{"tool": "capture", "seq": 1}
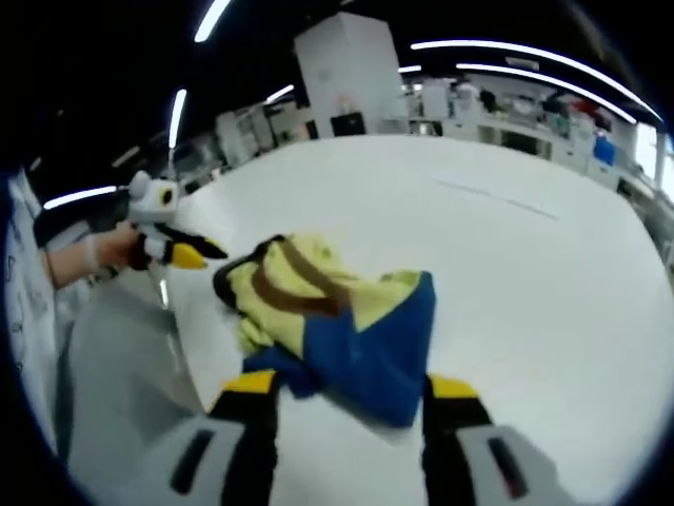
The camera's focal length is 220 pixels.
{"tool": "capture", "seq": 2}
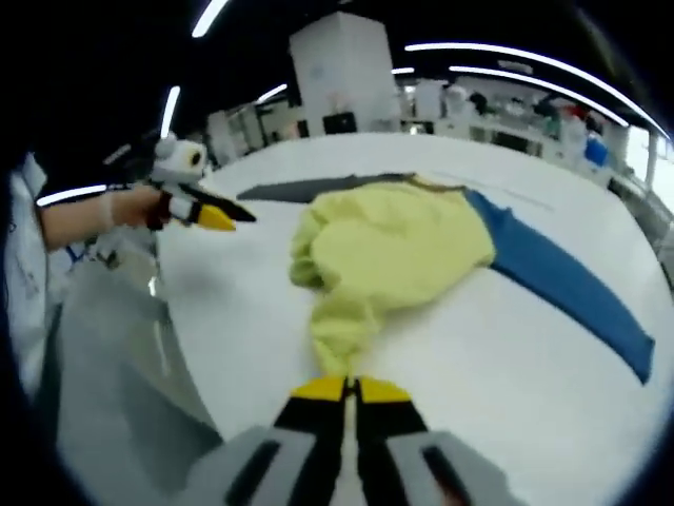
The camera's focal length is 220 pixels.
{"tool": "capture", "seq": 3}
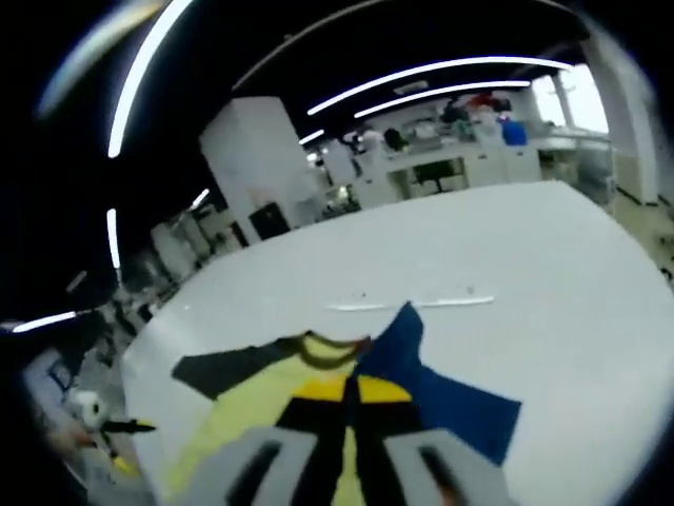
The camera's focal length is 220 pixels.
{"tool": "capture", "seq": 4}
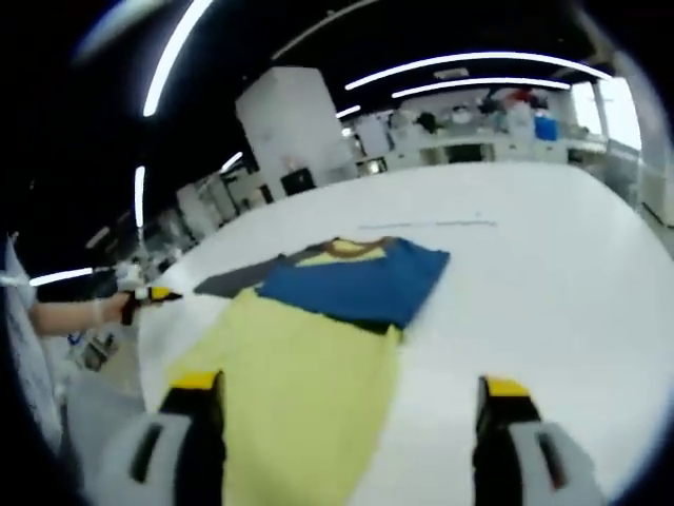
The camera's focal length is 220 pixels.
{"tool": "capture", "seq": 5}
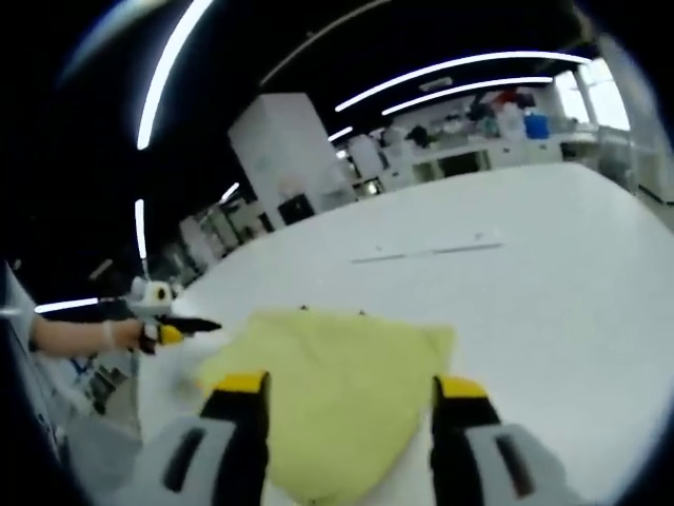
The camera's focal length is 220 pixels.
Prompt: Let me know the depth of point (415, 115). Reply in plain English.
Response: 459.5 centimeters, roughly.

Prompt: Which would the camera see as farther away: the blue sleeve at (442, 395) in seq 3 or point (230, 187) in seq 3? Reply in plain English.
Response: My answer is point (230, 187) in seq 3.

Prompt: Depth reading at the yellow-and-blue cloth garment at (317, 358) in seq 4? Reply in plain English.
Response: Somewhere near 22.1 centimeters.

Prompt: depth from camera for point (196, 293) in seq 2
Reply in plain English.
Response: 26.9 centimeters, roughly.

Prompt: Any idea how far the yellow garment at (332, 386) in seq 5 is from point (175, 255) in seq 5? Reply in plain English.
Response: Best guess: 619.5 centimeters.

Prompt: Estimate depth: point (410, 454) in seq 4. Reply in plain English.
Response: The depth is 11.4 centimeters.

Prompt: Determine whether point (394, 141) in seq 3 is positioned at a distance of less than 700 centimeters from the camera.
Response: yes

